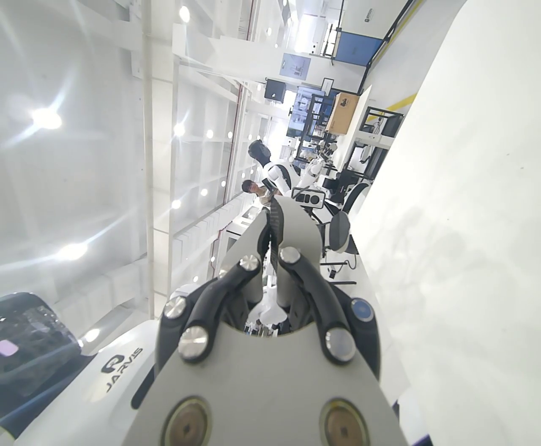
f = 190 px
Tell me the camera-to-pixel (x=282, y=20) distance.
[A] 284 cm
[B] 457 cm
B
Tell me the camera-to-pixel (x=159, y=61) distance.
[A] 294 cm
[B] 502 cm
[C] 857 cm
A
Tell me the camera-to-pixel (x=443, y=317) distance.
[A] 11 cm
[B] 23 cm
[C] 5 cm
B
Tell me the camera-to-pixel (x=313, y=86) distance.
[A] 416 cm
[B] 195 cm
A
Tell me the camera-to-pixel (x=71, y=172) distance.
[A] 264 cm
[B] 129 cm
A
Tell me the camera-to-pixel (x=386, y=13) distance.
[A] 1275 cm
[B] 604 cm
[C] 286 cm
C
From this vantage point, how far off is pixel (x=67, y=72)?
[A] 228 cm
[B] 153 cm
A
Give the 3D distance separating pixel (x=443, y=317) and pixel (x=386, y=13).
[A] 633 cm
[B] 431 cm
B
